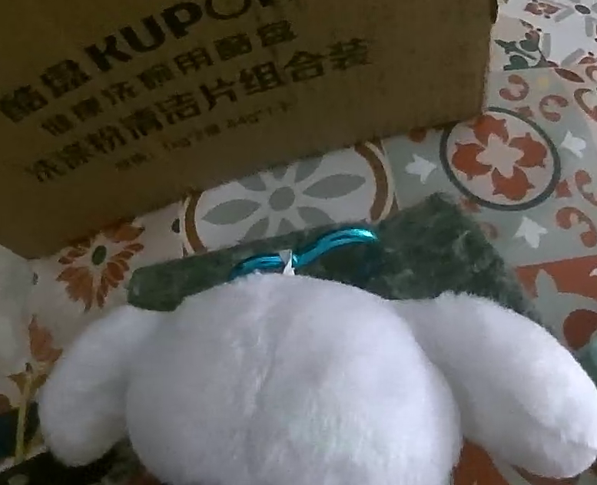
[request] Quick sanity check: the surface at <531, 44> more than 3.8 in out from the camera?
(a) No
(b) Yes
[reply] (b)
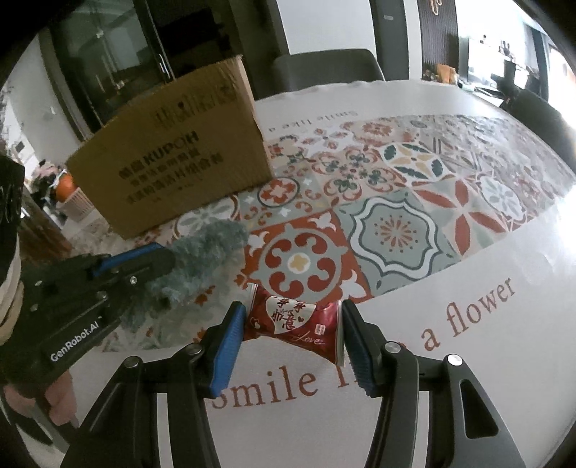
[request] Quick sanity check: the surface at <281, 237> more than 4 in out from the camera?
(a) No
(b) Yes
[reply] (b)
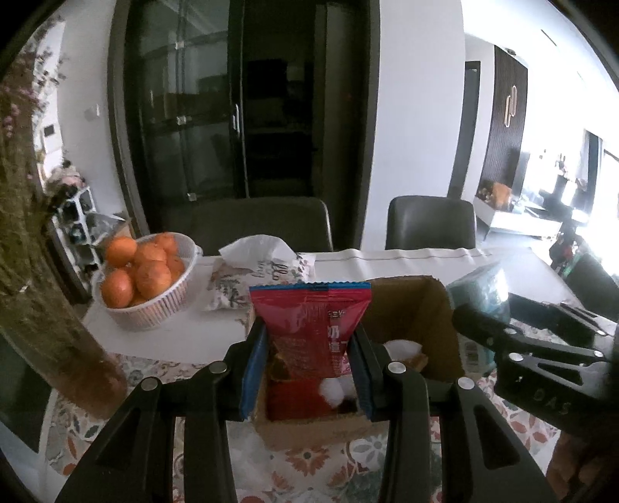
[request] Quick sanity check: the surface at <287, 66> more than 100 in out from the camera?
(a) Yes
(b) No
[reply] (b)
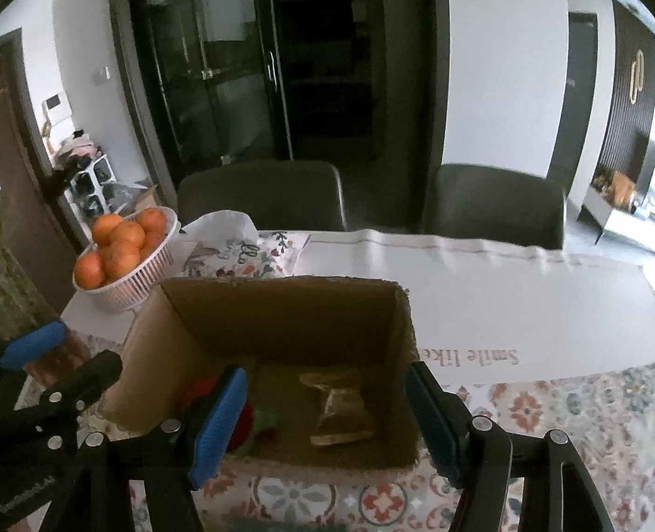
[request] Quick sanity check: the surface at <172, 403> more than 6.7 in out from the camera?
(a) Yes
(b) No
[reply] (a)
